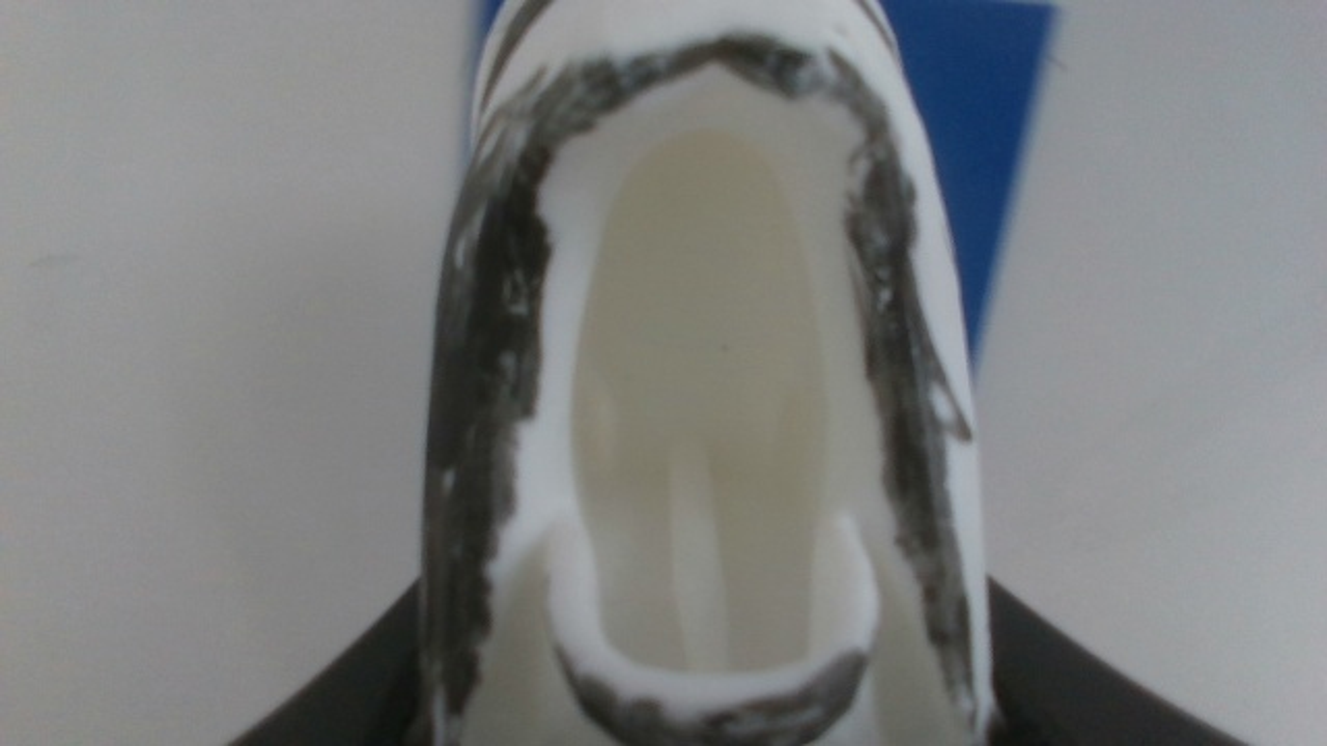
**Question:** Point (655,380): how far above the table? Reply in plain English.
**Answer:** It's 0.077 m up.

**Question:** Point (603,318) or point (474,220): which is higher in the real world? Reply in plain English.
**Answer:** Point (474,220) is higher.

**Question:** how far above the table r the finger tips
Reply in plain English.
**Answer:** I'd estimate 0.074 m.

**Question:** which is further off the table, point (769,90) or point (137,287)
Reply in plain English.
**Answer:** It's point (769,90).

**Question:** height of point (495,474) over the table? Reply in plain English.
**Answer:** It's 0.114 m up.

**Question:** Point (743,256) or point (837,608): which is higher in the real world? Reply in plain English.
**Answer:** Point (837,608) is higher.

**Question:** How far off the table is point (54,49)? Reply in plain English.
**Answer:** It's 0.000 m up.

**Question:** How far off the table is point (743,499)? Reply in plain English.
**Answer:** It's 0.086 m up.

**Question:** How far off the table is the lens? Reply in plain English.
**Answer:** It's 0.184 m up.

